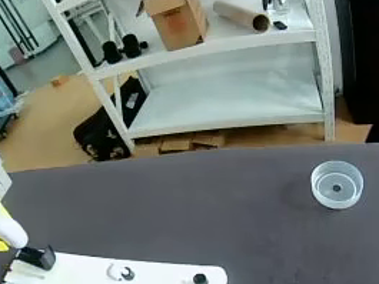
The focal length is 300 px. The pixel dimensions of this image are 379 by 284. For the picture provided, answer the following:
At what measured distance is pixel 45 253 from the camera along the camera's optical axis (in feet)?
0.999

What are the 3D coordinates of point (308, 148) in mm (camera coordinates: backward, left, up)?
(-377, -155, -4)

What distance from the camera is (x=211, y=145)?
5.303 ft

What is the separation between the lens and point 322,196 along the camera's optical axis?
30.6 cm

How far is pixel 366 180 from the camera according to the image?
30.9cm

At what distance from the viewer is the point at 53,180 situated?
49.5 centimetres

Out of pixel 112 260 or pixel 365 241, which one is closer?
pixel 365 241

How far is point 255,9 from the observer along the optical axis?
60.14 inches

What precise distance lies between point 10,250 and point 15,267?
5.2 centimetres

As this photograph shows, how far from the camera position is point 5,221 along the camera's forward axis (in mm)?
281

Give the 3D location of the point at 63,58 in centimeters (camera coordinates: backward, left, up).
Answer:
(-348.9, 152.1, 110.8)

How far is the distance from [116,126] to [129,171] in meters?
1.328

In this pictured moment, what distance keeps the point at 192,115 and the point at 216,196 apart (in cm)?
133.9

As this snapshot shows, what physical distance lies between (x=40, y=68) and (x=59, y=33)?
0.603m

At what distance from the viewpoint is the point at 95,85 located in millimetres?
1546

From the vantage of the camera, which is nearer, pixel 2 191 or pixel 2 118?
pixel 2 191

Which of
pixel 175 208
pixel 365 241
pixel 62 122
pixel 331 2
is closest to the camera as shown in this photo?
pixel 365 241

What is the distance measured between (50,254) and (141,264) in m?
0.116

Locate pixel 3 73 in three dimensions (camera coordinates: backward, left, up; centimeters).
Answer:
(-344.1, 240.2, 105.0)

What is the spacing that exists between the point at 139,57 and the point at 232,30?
45.2 cm

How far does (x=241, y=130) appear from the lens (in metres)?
1.686

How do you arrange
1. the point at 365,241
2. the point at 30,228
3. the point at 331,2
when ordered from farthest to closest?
the point at 331,2 → the point at 30,228 → the point at 365,241

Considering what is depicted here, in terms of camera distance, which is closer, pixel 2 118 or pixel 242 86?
pixel 242 86
